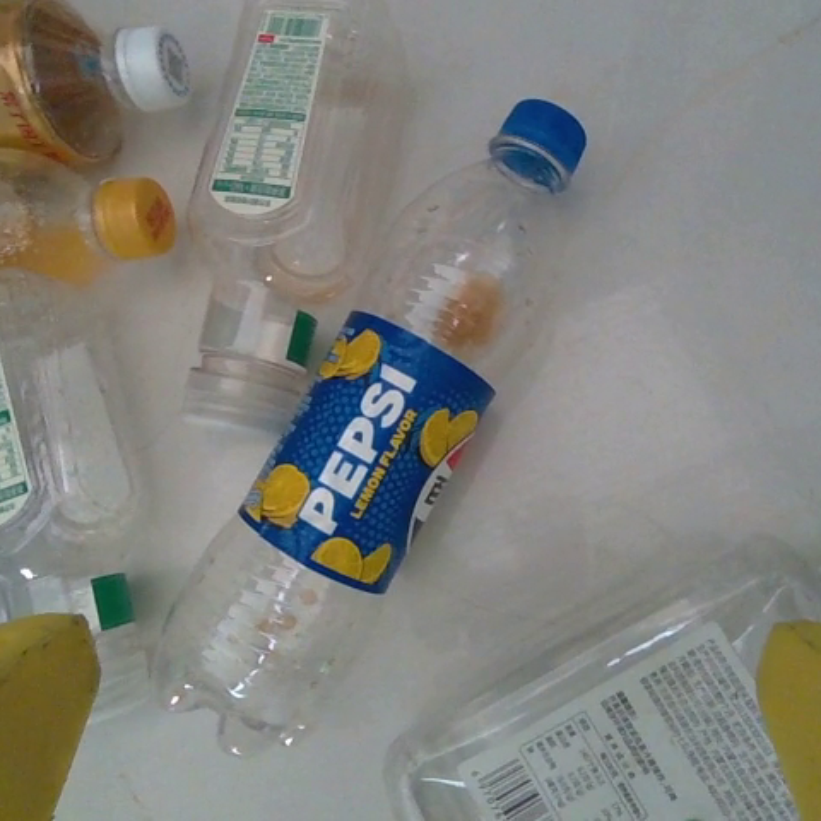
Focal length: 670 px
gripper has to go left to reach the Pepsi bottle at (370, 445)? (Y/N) Y
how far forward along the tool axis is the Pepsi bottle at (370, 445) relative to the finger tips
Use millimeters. 106
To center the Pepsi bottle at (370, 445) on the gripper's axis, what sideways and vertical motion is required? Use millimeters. 16 left and 27 down
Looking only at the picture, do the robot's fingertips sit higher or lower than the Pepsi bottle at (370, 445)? lower
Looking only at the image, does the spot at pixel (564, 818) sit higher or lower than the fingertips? lower
